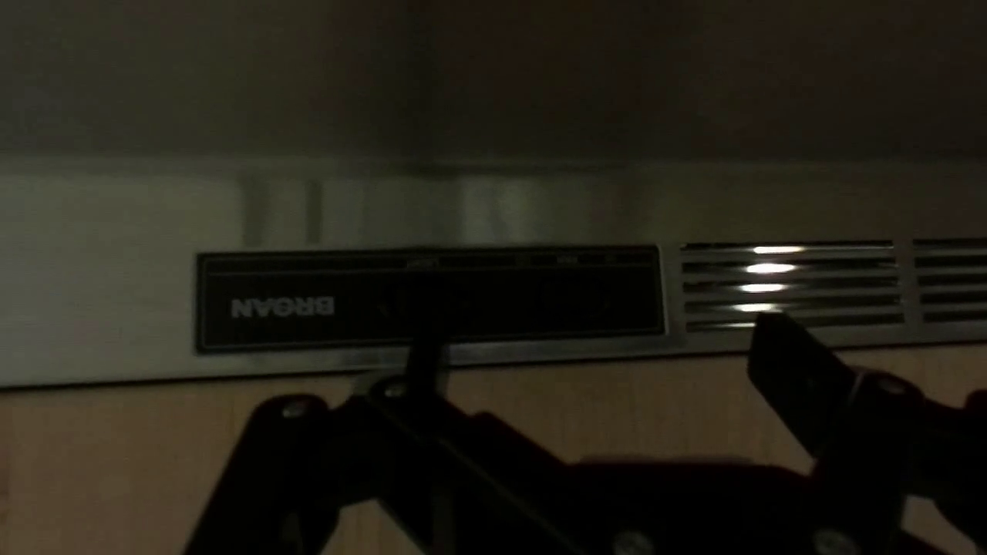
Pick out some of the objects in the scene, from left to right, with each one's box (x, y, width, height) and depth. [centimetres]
1. stainless steel range hood: [0, 163, 987, 223], 16.1 cm
2. light wood cabinet: [0, 345, 987, 210], 16.0 cm

